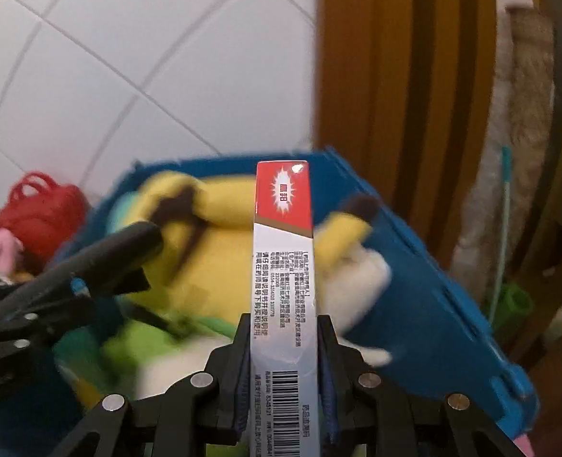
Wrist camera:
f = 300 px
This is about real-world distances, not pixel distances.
How far does pixel (310,27) sit from pixel (447,336)? -> Looks like 71.8 centimetres.
From where the camera is, is pixel (406,19) the more distant one compared to pixel (198,306)? (yes/no) -> Yes.
How far is pixel (326,37) from where the picture was taken? -> About 53.7 centimetres.
Where along the depth axis is pixel (341,323), counting from the camera? -> The camera is 32.0 centimetres from pixel (341,323).
How far away does pixel (447,336) sit from the point where this was shot? -> I'd say 21.2 centimetres.
